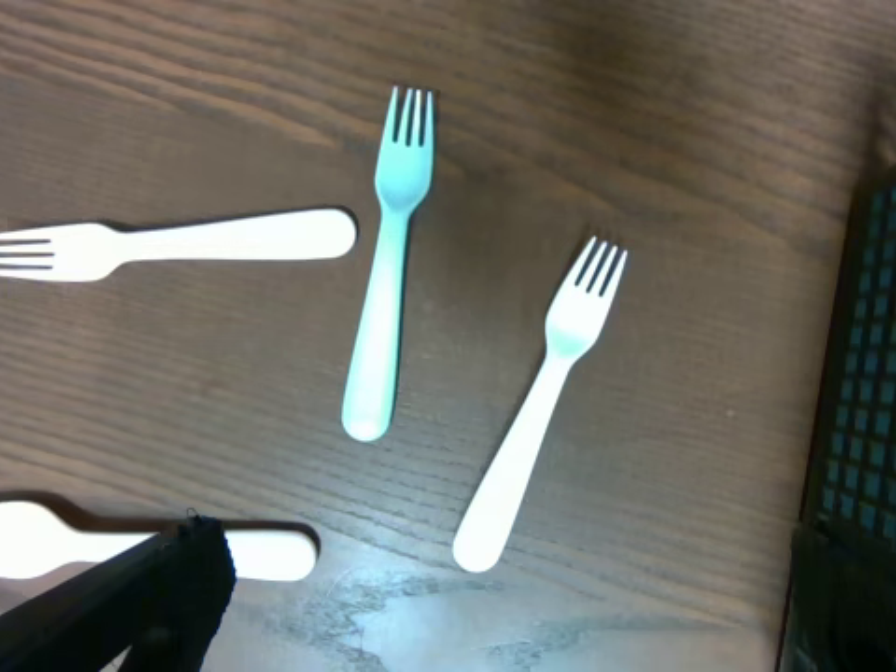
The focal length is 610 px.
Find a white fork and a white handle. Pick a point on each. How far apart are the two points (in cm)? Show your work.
White fork: pixel (71, 252), depth ≈ 27.4 cm
White handle: pixel (490, 516), depth ≈ 28.0 cm
Gap across the image ≈ 22.6 cm
Depth gap = 28.0 - 27.4 = 0.6 cm
Straight-line distance = √(gap across the image² + depth gap²) = √(22.6² + 0.6²) = 22.6 cm
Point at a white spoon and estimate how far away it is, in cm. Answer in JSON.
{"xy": [4, 540], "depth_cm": 26.6}
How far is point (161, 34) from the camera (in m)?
0.282
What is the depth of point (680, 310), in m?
0.288
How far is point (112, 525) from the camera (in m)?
0.274
